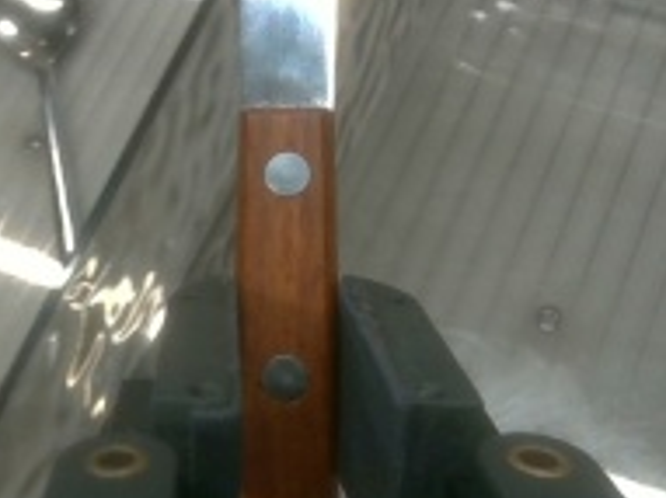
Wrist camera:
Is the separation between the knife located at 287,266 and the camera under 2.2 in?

No.

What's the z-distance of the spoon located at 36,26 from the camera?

10.5 in.

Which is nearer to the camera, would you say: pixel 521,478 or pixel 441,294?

Pixel 521,478.

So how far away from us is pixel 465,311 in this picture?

9.2 in.

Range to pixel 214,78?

8.1 in.

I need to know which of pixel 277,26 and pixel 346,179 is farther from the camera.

Pixel 346,179.

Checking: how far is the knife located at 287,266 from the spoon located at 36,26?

8.9 in.

